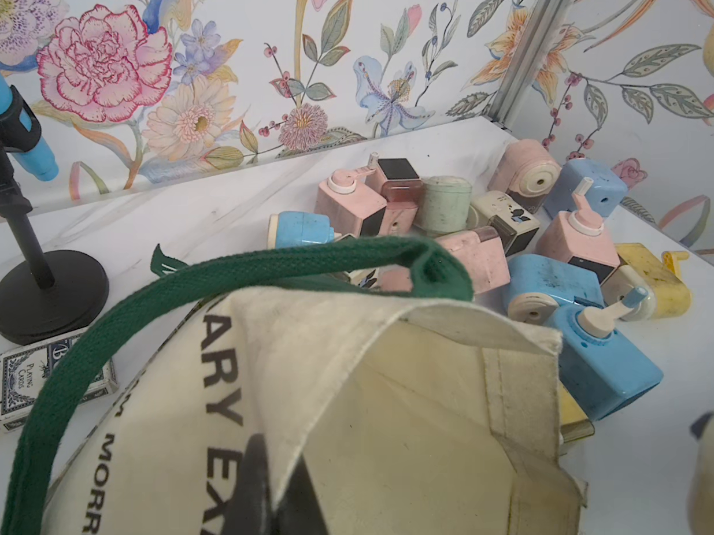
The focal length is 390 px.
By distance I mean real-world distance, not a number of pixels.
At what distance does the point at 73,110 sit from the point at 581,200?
0.632 meters

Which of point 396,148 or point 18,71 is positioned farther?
point 396,148

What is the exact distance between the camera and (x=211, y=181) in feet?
1.754

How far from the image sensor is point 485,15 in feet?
2.283

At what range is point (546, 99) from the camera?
2.691 feet

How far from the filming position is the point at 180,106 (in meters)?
0.479

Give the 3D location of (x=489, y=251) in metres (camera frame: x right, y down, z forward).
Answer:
(0.137, -0.018, 0.457)

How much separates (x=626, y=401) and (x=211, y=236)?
0.436m

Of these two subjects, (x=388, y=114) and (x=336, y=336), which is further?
(x=388, y=114)

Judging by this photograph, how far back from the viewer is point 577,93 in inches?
30.47

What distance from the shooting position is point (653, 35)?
26.39 inches

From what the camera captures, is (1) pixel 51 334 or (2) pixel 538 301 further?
(2) pixel 538 301

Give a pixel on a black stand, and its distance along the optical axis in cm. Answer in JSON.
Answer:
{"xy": [27, 236], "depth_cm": 29.3}

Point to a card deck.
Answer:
(39, 386)

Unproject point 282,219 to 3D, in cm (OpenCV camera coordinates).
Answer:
(-7.8, -4.7, 39.1)

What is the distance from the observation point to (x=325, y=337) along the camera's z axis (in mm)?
93

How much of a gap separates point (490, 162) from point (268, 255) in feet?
2.158

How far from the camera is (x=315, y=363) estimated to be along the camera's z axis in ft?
0.292

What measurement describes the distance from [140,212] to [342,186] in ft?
0.870
